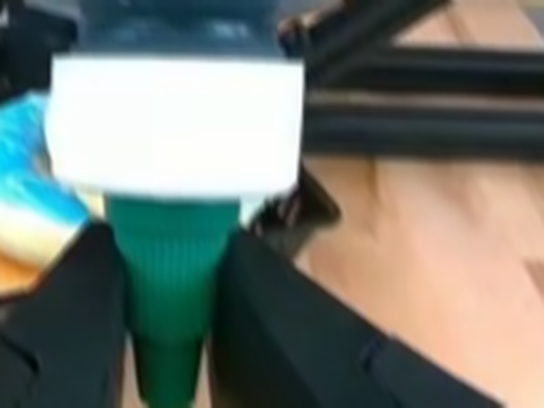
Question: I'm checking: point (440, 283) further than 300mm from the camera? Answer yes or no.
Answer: yes

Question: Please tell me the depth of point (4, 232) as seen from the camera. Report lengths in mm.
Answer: Somewhere near 288mm.

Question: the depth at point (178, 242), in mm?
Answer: That's 93mm.

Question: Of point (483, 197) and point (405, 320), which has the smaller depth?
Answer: Point (405, 320) is nearer.

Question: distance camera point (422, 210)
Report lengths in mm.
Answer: Maybe 425mm.

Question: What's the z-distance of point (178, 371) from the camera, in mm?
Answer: I'd say 97mm.

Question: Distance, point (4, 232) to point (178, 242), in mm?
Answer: Estimated: 211mm.

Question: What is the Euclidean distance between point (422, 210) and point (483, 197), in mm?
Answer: Straight line: 36mm.

